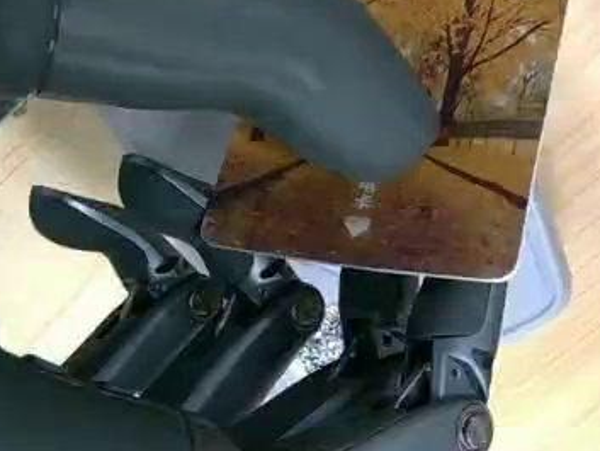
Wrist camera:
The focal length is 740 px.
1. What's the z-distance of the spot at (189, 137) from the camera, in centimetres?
21 cm
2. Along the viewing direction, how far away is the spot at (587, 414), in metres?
0.24 m
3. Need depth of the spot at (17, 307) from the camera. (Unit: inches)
9 in
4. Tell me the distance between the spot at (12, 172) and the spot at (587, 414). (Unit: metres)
0.20 m
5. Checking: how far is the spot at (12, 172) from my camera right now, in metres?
0.22 m
